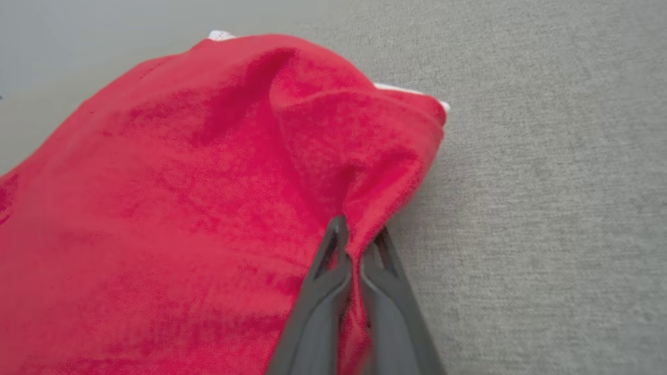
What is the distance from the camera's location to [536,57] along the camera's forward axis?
16.6cm

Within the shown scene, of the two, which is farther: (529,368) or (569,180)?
(569,180)

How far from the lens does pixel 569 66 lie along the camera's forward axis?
156mm

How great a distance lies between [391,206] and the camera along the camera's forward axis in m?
0.094

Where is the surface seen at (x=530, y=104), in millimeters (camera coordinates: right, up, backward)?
(84, 36, -147)

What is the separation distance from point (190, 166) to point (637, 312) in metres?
0.145

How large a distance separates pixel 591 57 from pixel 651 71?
2.5cm

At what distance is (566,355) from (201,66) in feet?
0.487

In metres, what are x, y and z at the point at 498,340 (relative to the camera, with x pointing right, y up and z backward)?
(0.047, -0.044, -0.097)

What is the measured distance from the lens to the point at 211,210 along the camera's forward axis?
0.394ft

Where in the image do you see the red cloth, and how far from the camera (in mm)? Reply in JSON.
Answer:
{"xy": [179, 230], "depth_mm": 118}

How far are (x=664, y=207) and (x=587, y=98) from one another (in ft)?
0.186

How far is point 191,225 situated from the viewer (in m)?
0.118

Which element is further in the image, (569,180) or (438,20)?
(438,20)

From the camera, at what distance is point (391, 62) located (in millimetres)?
199

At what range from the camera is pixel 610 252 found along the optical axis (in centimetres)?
10.0

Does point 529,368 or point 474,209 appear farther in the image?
point 474,209

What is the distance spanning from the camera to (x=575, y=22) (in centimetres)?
17.7
